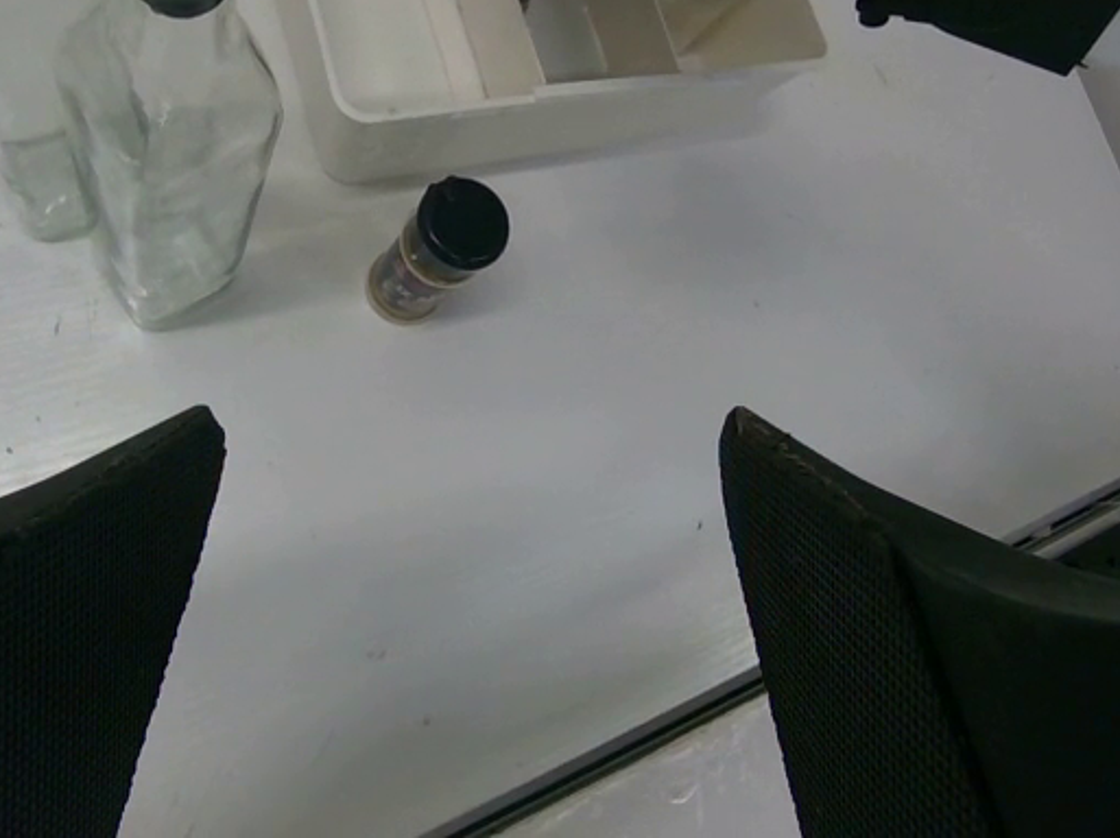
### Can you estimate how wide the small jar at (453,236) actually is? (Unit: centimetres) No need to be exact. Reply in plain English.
The small jar at (453,236) is approximately 4 cm in width.

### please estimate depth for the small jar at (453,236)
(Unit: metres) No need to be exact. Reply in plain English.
The distance between the lens and the small jar at (453,236) is 0.36 m.

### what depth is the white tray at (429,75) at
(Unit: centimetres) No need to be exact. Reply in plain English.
The distance from the camera to the white tray at (429,75) is 49 cm.

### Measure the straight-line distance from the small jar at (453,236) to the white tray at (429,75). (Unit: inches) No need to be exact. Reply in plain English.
Measured point to point, the small jar at (453,236) and the white tray at (429,75) are 7 in apart.

